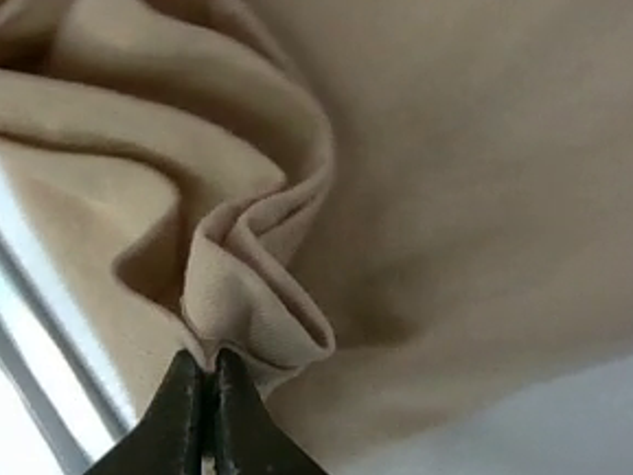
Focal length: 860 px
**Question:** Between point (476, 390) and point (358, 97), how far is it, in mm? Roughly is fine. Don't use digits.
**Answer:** Sixty millimetres

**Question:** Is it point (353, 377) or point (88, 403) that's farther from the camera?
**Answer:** Point (88, 403)

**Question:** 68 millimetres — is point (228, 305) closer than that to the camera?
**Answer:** Nope

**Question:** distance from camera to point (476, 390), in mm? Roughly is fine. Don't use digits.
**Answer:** One hundred sixty-four millimetres

